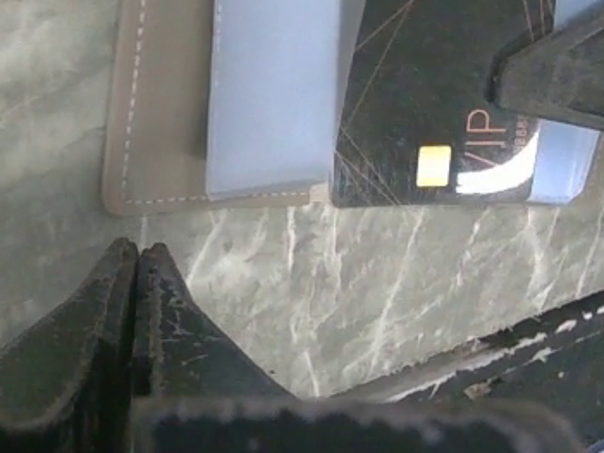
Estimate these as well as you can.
Between the spot at <126, 360> and the spot at <506, 266>, the one that comes first in depth is the spot at <126, 360>.
The distance between the lens and the spot at <523, 217> is 24.9 centimetres.
Along the optical axis, the spot at <491, 143> is offset behind the spot at <212, 126> by 3.5 centimetres.
